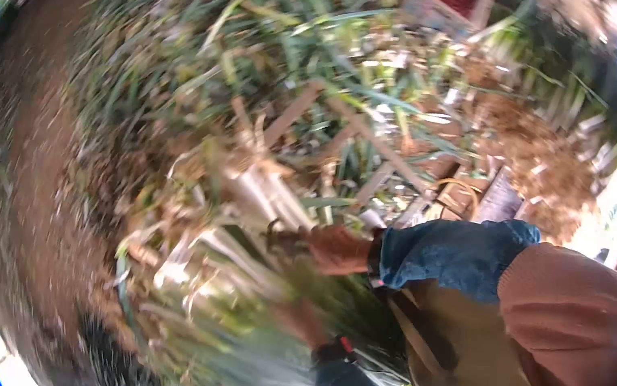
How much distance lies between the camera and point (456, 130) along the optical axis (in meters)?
1.023

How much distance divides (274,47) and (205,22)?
0.342 metres

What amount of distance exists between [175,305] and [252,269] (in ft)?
0.886

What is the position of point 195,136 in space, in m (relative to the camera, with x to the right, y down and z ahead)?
(-0.392, -0.188, 0.783)

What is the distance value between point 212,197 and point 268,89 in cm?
54.1

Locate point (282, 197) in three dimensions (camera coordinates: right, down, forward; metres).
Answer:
(-0.068, 0.013, 0.639)

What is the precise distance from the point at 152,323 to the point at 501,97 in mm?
1658

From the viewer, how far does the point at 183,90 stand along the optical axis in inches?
32.64

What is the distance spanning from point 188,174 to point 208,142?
112 mm

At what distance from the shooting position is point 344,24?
0.863 metres

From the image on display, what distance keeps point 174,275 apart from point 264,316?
24.9 cm

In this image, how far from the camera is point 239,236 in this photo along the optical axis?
1.966 ft

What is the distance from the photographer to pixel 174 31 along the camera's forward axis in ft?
2.605

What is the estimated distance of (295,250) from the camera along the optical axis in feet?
1.583

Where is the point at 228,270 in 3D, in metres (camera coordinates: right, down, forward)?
(-0.201, 0.194, 0.579)

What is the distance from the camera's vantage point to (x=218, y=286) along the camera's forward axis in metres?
0.579

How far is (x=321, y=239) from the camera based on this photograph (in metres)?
0.478

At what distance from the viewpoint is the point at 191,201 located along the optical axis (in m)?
0.571
